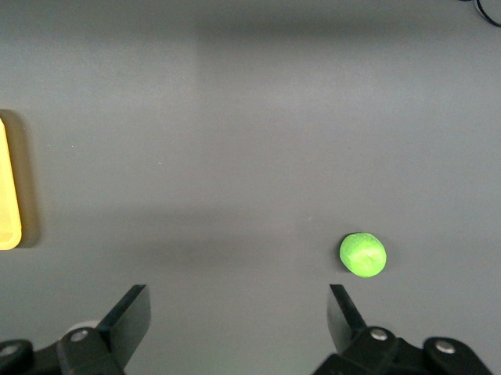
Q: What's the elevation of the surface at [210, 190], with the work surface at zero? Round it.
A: 0 cm
